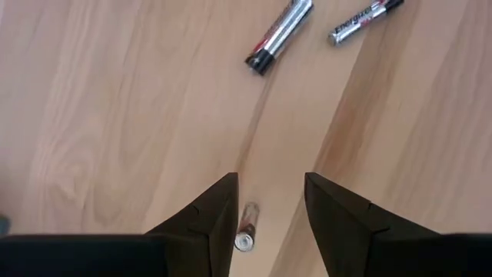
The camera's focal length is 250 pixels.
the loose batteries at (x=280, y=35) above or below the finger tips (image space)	above
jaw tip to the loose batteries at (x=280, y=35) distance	3 in
